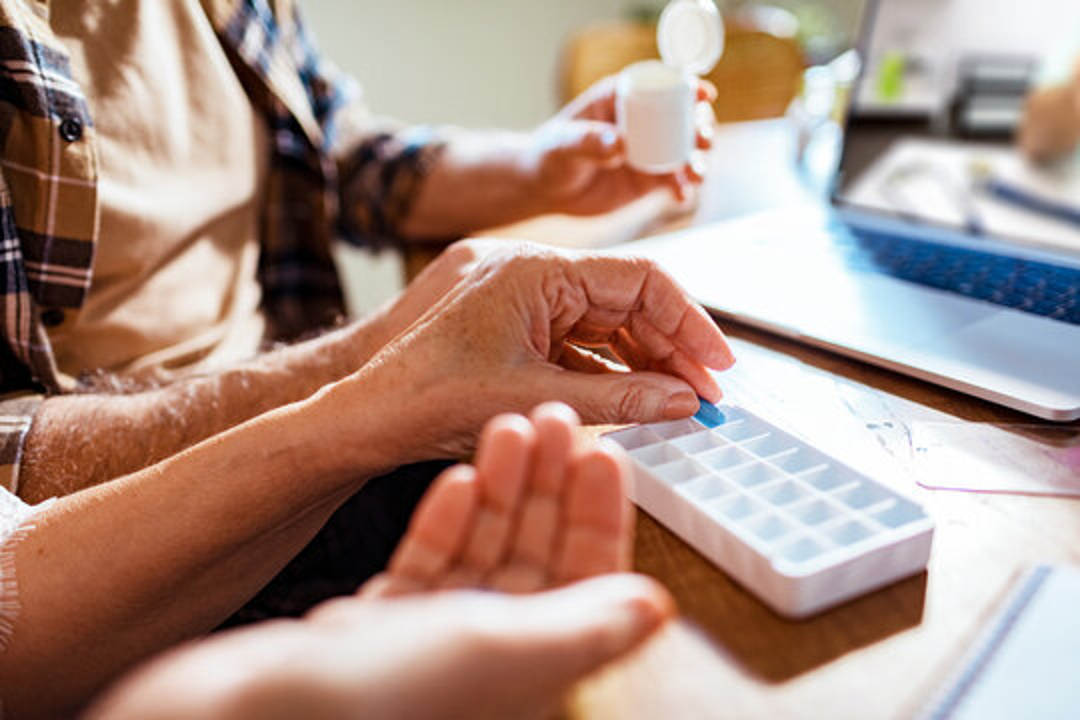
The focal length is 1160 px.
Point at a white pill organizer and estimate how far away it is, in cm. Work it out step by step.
Position in the image: (777, 511)
Edges: (609, 435), (921, 571)
Apparent size = √((921 − 609)² + (571 − 435)²) = 340 px
True size ≈ 14.0 cm
Depth = focal length × true size ÷ apparent size = 1160 × 14.0 ÷ 340 = 47.8 cm
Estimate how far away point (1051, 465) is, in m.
0.55
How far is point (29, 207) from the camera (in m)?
0.71
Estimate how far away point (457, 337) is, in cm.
54.8
